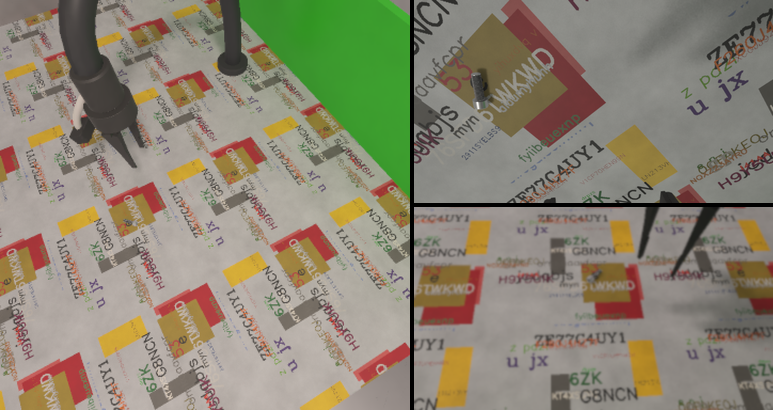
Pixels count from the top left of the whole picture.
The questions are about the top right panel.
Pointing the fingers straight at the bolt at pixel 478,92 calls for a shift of 10.4 centimetres to the left and 2.4 centimetres up.
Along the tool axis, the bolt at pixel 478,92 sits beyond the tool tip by 10.9 centimetres.
